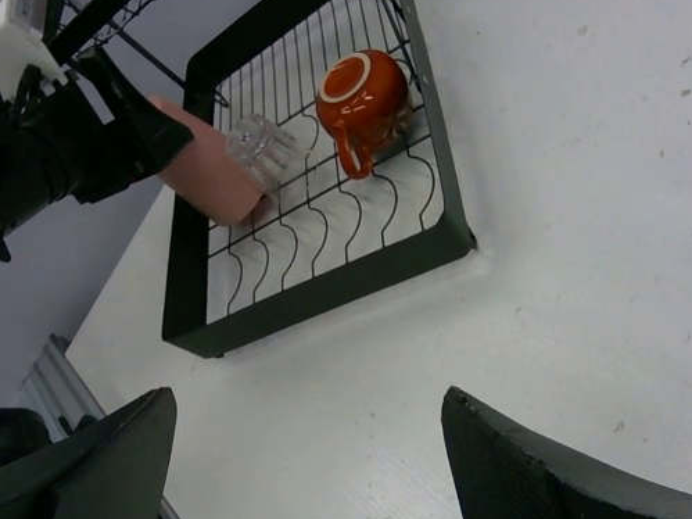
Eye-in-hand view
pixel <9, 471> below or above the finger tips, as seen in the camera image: below
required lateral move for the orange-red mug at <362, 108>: right
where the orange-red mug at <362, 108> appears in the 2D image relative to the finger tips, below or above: above
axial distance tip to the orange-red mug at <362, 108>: 13.2 inches
